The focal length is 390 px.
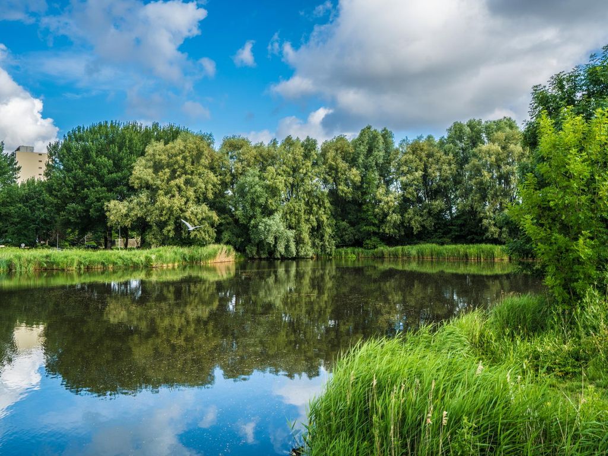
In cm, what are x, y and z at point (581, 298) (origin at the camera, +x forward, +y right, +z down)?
(682, 480, 122)

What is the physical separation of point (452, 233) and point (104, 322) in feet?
124

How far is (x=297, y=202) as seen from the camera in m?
40.9

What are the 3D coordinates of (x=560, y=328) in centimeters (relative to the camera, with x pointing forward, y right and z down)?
(673, 437, 172)

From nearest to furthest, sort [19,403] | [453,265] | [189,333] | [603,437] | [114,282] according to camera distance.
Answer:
1. [603,437]
2. [19,403]
3. [189,333]
4. [114,282]
5. [453,265]

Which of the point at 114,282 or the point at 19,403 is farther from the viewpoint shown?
the point at 114,282

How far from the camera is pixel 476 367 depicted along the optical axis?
4.49 m

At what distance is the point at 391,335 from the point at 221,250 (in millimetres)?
27175

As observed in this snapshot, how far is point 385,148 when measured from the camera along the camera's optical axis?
48.1 m

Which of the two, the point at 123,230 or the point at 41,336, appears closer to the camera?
the point at 41,336

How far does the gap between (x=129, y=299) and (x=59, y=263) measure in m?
13.5

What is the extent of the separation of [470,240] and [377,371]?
40.7m

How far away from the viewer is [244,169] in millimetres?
41062

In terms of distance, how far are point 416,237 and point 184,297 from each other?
33702 millimetres

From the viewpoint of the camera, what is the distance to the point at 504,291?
15641 millimetres

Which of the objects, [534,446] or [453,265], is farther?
[453,265]

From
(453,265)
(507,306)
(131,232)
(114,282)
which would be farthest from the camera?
(131,232)

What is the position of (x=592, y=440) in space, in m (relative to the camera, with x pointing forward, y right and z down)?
(3.28, 2.40, 1.77)

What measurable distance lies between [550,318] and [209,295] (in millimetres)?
12054

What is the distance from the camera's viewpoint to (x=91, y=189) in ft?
123

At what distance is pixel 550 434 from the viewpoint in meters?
3.33

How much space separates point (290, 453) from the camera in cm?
450

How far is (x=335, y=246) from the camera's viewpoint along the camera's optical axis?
147ft
